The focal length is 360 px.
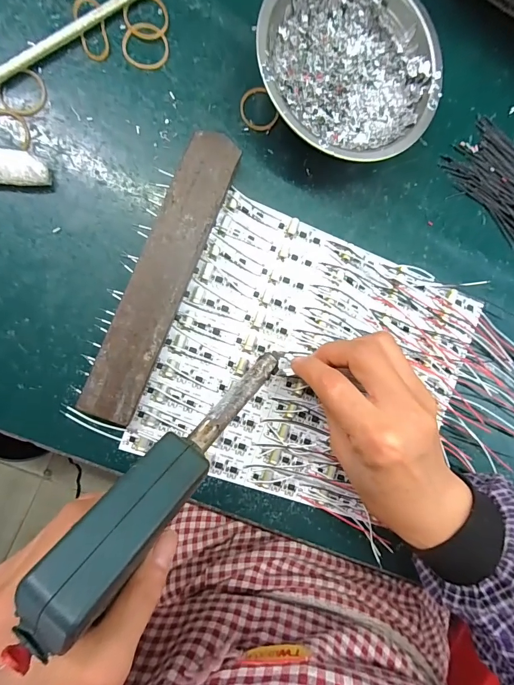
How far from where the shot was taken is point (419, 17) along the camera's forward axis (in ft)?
0.804

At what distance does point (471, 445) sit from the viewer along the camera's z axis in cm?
29.9

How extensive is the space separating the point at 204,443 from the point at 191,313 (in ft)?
0.334

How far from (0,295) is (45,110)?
0.124 metres

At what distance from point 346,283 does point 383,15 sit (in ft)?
0.609

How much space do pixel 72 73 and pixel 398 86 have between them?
0.745ft

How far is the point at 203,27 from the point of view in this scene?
0.252m

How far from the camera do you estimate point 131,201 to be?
0.247 meters

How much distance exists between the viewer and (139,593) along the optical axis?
0.578ft

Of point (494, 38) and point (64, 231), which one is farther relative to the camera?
point (494, 38)

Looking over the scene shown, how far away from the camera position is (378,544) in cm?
28.5

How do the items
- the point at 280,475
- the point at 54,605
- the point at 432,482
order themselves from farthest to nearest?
1. the point at 280,475
2. the point at 432,482
3. the point at 54,605

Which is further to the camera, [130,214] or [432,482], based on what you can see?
[130,214]

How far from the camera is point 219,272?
10.18 inches

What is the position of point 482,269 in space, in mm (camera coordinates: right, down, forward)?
(187, -61, 302)

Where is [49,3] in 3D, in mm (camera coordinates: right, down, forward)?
(-134, -218, 234)

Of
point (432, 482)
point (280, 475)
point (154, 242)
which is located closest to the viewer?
point (432, 482)

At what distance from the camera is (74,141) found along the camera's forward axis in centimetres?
24.0

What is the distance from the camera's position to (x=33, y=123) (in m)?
0.234

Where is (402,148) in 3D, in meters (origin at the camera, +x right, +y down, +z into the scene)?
(0.097, -0.130, 0.242)

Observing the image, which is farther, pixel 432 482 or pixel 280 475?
pixel 280 475

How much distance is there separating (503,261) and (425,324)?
9.4cm

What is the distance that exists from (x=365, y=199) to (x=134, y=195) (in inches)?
6.78
